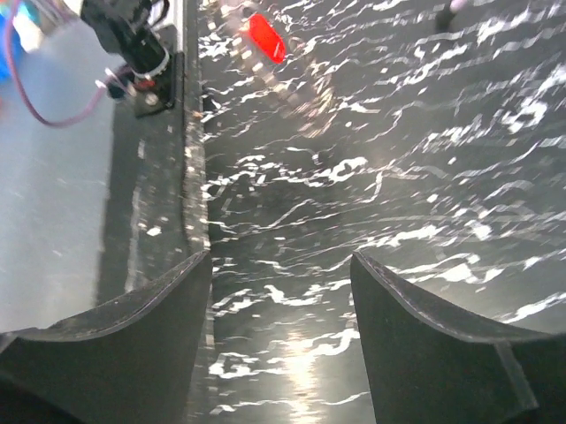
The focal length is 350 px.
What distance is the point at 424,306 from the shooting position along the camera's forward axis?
3.51 inches

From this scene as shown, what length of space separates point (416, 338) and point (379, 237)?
0.284 meters

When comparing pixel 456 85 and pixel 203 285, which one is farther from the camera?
pixel 456 85

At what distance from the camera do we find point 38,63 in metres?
0.710

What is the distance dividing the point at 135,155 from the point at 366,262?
465 mm

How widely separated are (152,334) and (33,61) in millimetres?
878

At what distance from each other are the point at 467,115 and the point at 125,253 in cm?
44.0

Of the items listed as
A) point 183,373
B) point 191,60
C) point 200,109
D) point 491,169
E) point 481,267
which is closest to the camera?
point 183,373

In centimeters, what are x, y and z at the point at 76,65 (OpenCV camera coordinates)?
(-40.0, -29.0, 66.3)

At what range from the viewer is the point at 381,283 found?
0.107m

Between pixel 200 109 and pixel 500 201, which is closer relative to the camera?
pixel 500 201

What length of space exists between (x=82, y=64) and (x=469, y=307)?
75.1cm

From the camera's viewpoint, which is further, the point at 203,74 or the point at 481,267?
the point at 203,74

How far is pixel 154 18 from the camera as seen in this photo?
548mm

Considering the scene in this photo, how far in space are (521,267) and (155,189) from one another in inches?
16.95

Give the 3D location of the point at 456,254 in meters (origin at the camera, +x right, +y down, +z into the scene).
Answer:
(0.164, 0.037, 0.327)

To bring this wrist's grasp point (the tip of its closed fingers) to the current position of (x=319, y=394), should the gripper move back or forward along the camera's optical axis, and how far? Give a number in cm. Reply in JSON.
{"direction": "forward", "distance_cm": 16.3}

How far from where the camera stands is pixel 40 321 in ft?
1.432

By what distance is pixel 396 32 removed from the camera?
1.510ft

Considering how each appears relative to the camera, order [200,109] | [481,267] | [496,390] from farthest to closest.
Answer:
[200,109]
[481,267]
[496,390]

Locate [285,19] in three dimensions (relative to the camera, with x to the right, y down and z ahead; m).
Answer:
(0.003, -0.305, 0.536)

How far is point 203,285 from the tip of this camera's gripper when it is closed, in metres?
0.033

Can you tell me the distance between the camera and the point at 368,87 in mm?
437

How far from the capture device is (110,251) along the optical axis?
44.8 centimetres

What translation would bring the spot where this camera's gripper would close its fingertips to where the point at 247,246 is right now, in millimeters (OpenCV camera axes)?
(-40, 15, 246)

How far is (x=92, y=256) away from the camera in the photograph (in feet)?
1.491

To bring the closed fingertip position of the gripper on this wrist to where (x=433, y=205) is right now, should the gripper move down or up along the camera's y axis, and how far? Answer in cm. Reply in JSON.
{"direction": "up", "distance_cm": 3.0}
